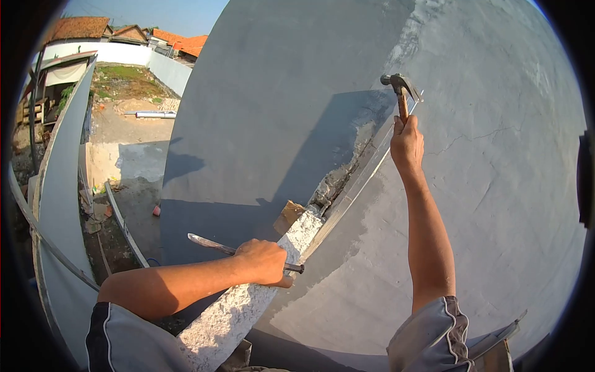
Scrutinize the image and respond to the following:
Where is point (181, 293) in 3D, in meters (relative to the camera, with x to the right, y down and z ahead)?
(-0.175, 0.167, 0.201)

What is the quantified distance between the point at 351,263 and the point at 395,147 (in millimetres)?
496

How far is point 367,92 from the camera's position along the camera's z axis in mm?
540

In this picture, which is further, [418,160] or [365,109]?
[365,109]

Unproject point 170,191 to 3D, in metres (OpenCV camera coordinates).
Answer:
(-0.845, 0.080, 1.025)

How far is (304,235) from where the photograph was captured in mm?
542

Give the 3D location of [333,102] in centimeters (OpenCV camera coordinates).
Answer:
(10.9, -25.4, 59.0)

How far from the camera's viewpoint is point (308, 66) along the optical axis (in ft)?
1.92

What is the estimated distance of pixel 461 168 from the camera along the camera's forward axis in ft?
1.49

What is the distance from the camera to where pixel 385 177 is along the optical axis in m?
0.57

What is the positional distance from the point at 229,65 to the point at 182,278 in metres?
0.82

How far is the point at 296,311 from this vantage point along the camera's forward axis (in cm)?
83.6

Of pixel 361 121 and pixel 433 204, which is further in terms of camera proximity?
pixel 361 121

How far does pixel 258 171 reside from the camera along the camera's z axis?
0.76 metres

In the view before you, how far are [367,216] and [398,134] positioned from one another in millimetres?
339

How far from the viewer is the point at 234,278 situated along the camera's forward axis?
269 mm

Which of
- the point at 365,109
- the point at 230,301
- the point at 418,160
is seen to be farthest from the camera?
the point at 365,109

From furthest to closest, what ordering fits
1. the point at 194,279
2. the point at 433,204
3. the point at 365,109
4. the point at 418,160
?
the point at 365,109, the point at 418,160, the point at 433,204, the point at 194,279

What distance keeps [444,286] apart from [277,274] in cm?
30.9

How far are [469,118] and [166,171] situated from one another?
5.052 feet

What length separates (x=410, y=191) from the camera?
335 mm

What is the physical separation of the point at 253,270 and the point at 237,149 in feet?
1.90
